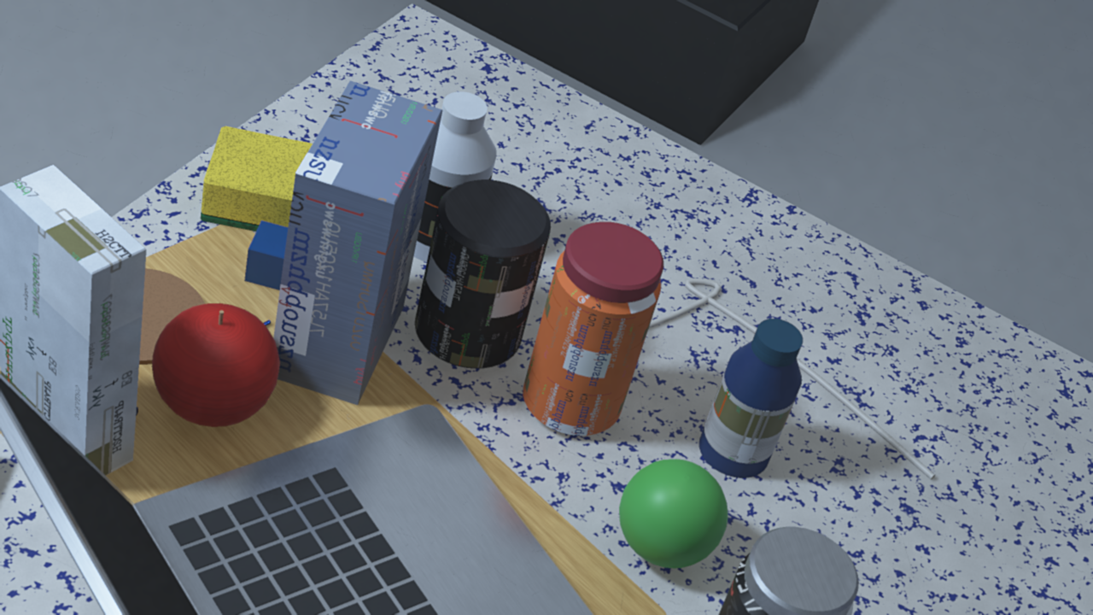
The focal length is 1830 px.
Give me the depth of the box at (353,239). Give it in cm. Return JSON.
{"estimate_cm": 108.8}

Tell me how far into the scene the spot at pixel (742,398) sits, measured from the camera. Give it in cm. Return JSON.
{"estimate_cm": 115.5}

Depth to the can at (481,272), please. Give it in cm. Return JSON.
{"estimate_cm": 116.0}

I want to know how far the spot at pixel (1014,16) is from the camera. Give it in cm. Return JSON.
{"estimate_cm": 298.4}

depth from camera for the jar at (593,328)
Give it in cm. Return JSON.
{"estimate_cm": 112.5}

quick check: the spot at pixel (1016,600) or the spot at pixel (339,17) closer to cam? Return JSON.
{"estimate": "spot at pixel (1016,600)"}

